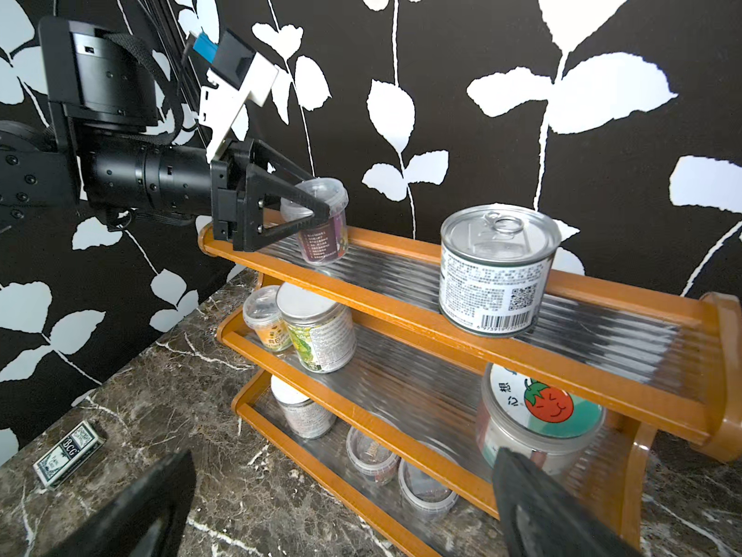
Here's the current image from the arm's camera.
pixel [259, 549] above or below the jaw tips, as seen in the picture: below
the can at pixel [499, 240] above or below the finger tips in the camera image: above
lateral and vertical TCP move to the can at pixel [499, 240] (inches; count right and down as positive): (4, -1)
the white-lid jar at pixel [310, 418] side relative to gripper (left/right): left
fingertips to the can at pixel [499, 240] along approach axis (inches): 6
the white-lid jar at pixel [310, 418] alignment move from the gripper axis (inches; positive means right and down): (-2, 11)
